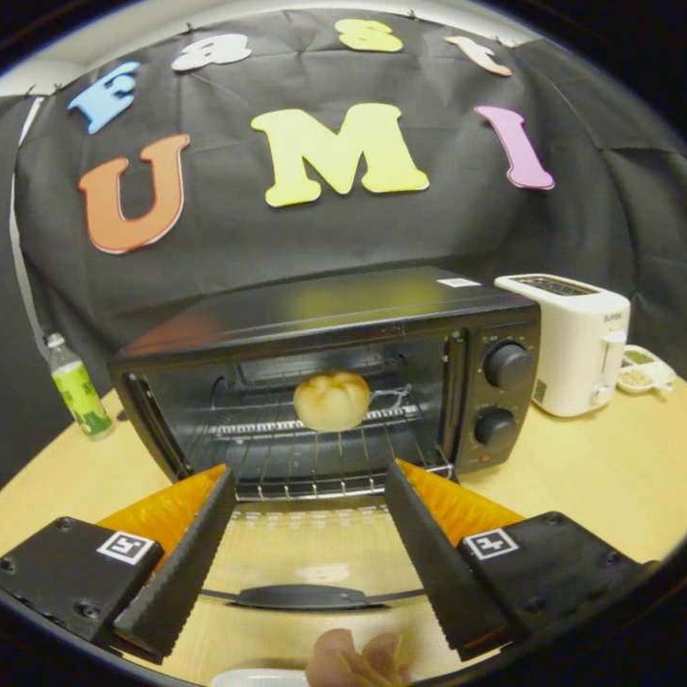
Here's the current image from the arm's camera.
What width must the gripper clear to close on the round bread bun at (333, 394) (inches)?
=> 2.5 inches
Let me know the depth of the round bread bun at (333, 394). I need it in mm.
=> 260 millimeters
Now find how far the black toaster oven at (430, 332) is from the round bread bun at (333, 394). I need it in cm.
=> 11.0 centimeters
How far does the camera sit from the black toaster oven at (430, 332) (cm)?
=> 17.9 centimeters
